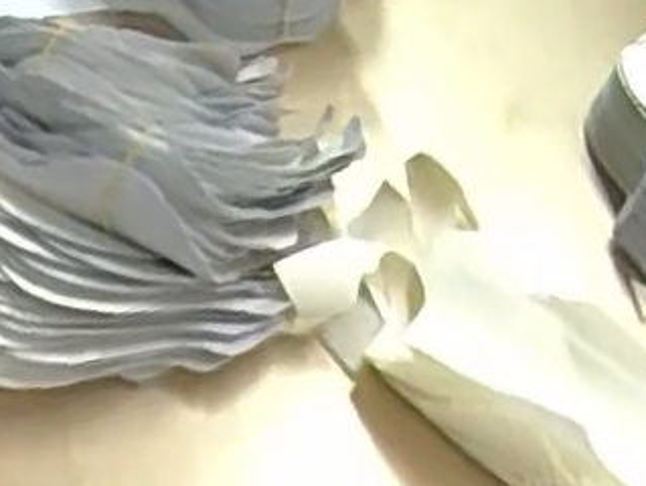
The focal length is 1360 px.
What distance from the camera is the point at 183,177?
49.8cm

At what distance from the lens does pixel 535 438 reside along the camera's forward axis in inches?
18.83

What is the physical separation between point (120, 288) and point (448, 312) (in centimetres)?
12.6

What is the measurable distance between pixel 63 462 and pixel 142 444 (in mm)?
31

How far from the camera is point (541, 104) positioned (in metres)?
0.653

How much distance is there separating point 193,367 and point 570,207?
0.197m

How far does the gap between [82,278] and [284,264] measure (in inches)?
3.12

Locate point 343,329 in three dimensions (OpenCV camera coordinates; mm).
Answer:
(8, 34, 549)

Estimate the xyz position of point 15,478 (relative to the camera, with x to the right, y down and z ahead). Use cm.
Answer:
(-11.5, 8.8, 50.7)

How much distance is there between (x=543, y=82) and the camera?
25.97 inches

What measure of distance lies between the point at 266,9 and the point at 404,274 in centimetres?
15.9

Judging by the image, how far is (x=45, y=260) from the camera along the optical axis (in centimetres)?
51.4

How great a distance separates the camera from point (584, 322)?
506 millimetres

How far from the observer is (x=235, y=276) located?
53.5cm

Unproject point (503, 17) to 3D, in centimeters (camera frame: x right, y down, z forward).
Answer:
(9.0, -11.3, 68.7)

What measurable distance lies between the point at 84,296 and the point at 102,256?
1.8cm

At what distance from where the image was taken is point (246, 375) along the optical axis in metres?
0.540

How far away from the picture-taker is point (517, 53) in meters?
0.672
